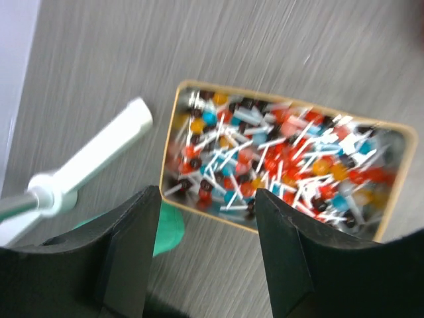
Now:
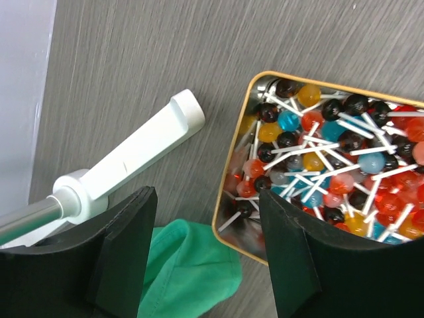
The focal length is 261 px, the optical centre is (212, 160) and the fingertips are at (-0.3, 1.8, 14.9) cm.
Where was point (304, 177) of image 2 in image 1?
[221, 153]
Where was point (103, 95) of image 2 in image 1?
[72, 108]
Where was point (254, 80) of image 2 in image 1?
[179, 88]
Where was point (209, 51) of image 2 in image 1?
[154, 71]
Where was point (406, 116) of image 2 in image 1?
[277, 109]
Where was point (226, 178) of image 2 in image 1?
[167, 159]
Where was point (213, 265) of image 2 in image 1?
[162, 221]
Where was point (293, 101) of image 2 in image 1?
[211, 102]
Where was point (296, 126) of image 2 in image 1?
[214, 119]
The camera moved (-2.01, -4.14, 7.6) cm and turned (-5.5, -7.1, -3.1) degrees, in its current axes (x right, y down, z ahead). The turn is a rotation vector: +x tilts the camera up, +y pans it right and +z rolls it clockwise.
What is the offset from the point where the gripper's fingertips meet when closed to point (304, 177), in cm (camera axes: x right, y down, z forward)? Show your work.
Match in image 1: (221, 153)
Lens distortion: small
Without the rotation = (221, 153) rotated by (5.5, 7.1, 3.1) degrees = (255, 129)
Parallax in x = 255 − 304 = -49 px
Pixels from centre = 255 − 212 = 43 px
Depth = (focal length × move right − pixels from centre × move ahead) / parallax = (261 × (-2.01) − 43 × 7.6) / (-49) = (-524.61 − 326.8) / (-49) = -851.41 / (-49) = 17.4 cm
Right of the camera = (x − centre x) × depth / focal length = (304 − 212) × 17.4 / 261 = 6.1 cm
Down from the camera = (y − centre y) × depth / focal length = (177 − 160) × 17.4 / 261 = 1.1 cm
Offset = (right, down, depth) − fingertips = (6.1, 1.1, 17.4) − (-0.3, 1.8, 14.9) = (6.4, -0.7, 2.5) cm
Between the fingers? no
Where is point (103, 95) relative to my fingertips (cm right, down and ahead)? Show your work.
Match in image 1: (72, 108)
Lens distortion: small, but the parallax is too slight for a reliable depth
Depth ≈ 26.2 cm
Right of the camera ≈ -11.1 cm
Down from the camera ≈ -6.5 cm
Offset = (right, down, depth) − fingertips = (-11.1, -6.5, 26.2) − (-0.3, 1.8, 14.9) = (-10.8, -8.3, 11.3) cm
Between the fingers? no
